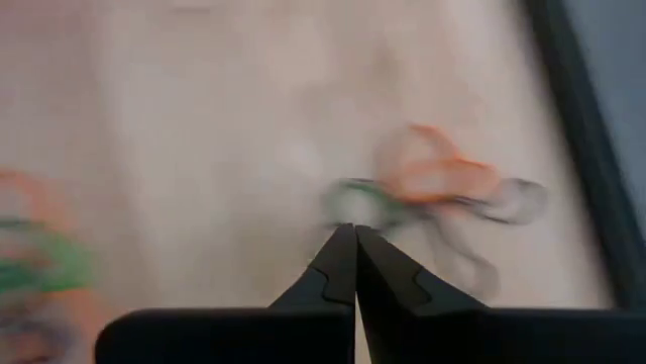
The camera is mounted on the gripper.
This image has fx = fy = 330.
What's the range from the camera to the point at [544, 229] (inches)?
9.4 inches.

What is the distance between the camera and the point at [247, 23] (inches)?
8.6 inches.

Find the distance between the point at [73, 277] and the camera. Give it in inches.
7.1 inches.

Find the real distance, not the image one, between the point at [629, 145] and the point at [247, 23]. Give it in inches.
11.7 inches.

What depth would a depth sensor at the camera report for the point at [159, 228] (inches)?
7.6 inches.

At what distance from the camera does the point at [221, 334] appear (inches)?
1.4 inches.

